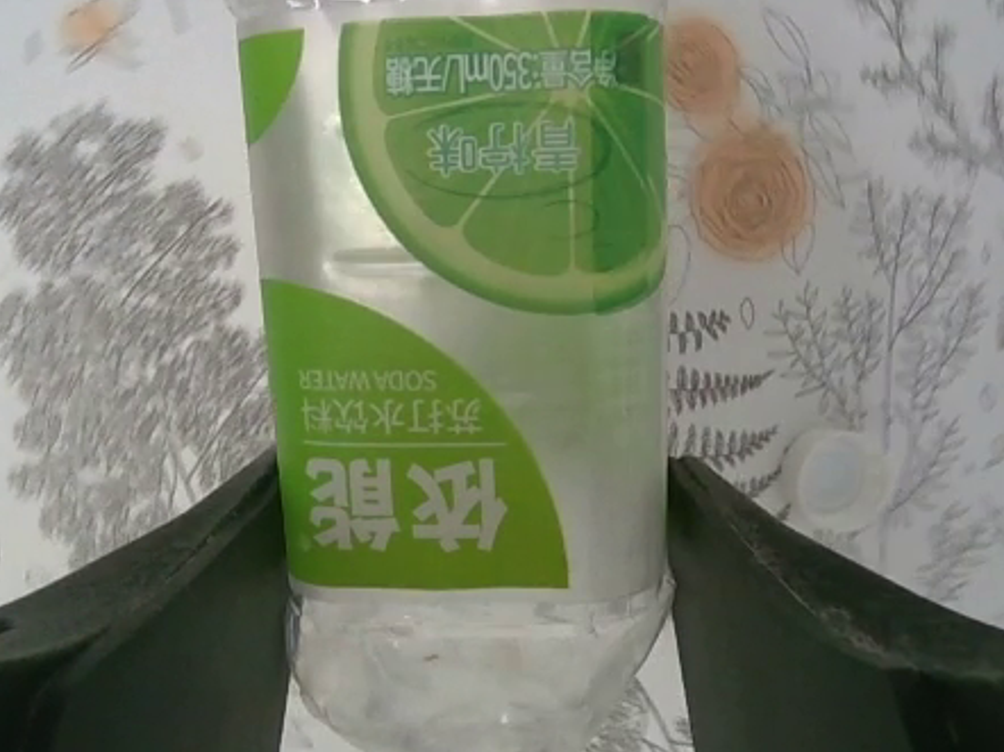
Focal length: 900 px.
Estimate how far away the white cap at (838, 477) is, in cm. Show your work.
Real size ≈ 3.3 cm
Edges: (838, 430), (838, 530)
Size in the image = 530 - 430 = 100 px
Distance from the camera = focal length × real size / size in the image = 900 × 3.3 / 100 = 29.7 cm
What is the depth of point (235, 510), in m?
0.11
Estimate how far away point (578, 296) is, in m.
0.11
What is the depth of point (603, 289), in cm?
11.1
